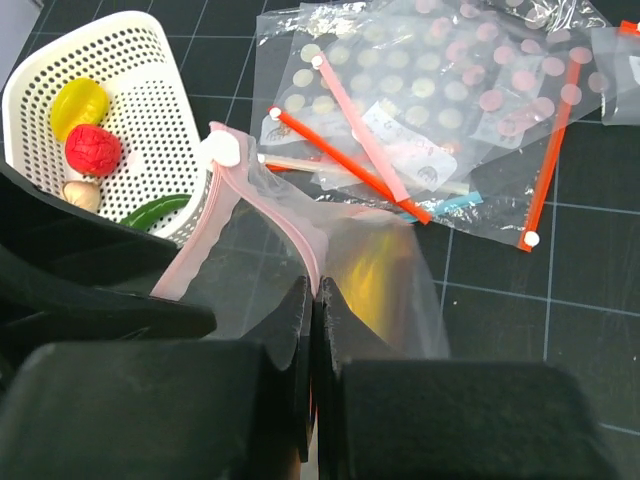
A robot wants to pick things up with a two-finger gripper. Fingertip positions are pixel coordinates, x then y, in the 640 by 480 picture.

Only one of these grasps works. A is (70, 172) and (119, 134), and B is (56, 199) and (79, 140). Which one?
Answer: A

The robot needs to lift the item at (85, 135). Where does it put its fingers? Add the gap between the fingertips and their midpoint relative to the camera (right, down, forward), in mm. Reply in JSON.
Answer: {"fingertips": [[72, 177], [115, 128]], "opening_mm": 86, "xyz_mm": [-304, -116, 519]}

